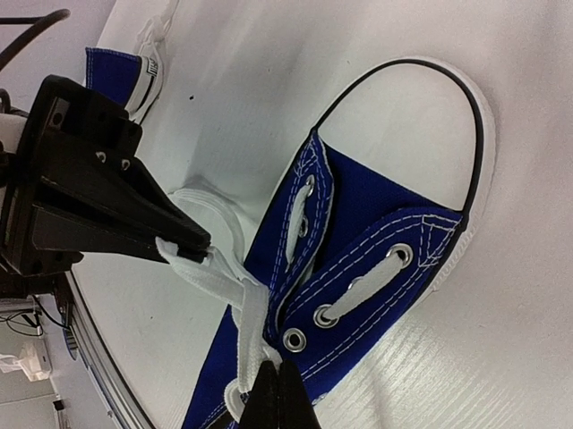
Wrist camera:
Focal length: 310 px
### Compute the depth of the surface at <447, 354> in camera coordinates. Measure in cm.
12.3 cm.

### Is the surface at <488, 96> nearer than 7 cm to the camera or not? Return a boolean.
False

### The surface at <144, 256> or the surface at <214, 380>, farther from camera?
The surface at <214, 380>.

